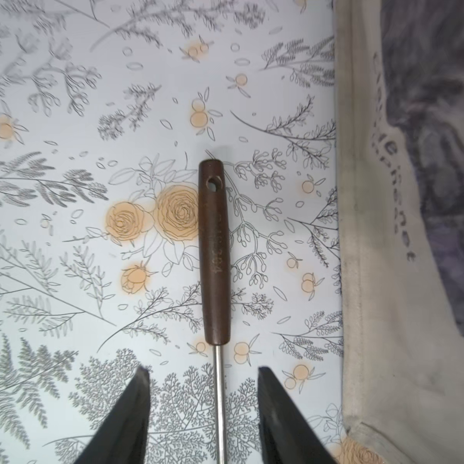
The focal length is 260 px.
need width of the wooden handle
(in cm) 2.0
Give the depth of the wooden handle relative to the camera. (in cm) 17.6
